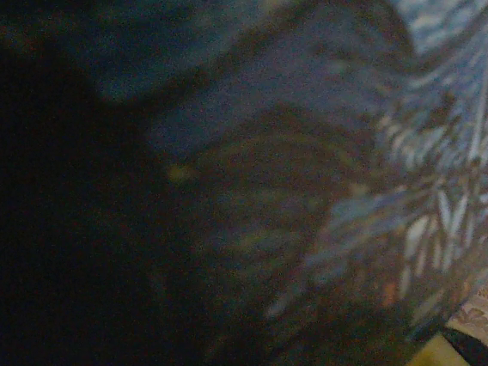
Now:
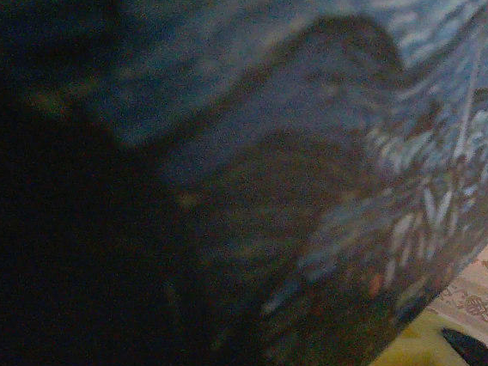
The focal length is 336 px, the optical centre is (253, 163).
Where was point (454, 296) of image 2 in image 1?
out of view
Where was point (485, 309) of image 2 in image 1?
out of view
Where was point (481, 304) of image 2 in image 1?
out of view
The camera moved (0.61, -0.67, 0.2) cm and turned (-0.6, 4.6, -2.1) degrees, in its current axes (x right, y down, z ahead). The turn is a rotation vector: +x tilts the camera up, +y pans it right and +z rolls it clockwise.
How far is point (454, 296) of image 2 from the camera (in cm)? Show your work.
Match in image 1: out of view, so can't triangulate
Estimated depth ≈ 55.3 cm
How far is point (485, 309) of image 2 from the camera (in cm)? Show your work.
Match in image 1: out of view, so can't triangulate
Estimated depth ≈ 52.5 cm
